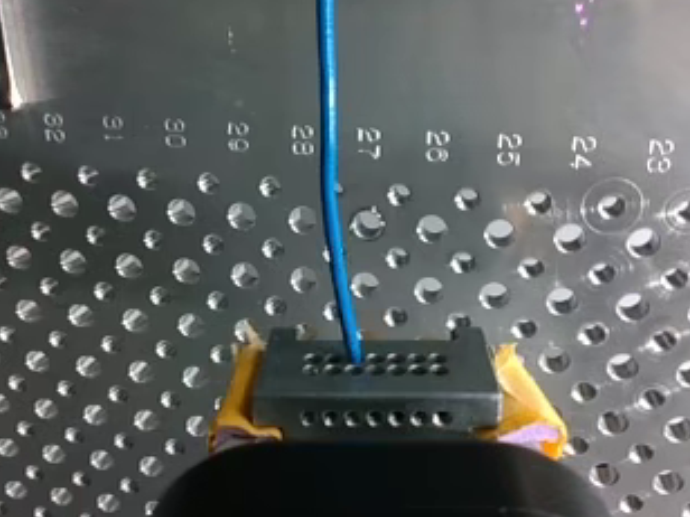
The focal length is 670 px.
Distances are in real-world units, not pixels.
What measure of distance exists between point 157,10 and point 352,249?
8.9cm

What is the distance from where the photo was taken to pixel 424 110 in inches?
7.52

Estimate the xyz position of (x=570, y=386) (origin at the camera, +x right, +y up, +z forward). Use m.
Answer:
(0.071, -0.040, 0.210)

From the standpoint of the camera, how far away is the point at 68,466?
263 mm

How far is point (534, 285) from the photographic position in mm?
201

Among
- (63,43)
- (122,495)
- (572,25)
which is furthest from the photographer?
(122,495)

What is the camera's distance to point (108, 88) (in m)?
0.208

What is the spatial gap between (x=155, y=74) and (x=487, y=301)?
0.396 ft

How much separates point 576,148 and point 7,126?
0.572 ft

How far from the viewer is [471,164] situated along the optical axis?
0.193 metres

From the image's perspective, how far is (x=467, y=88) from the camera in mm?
187

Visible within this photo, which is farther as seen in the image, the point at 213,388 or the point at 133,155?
the point at 213,388

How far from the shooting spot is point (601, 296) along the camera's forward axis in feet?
0.651

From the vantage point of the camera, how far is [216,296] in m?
0.227

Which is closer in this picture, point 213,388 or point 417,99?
point 417,99

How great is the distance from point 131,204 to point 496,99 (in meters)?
0.118

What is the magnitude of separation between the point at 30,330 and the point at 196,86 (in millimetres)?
111

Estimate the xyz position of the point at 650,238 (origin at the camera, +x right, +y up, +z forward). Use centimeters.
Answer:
(8.7, 0.6, 19.1)

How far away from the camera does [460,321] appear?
8.38 inches

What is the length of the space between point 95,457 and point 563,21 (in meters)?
0.222

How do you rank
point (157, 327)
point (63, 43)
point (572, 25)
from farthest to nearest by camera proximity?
point (157, 327), point (63, 43), point (572, 25)

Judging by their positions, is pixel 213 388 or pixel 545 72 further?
pixel 213 388

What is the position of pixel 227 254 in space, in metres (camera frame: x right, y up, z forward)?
(-0.038, 0.001, 0.219)
